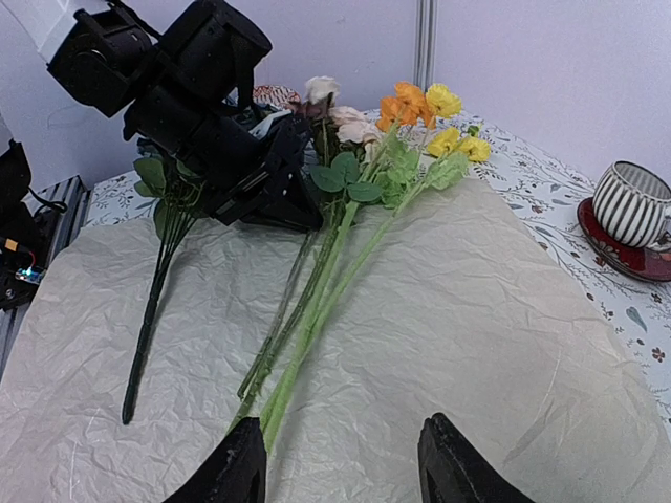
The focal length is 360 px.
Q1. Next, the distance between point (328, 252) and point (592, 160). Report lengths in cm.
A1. 44.0

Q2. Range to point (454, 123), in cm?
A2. 60.8

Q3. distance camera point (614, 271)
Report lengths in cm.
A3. 30.9

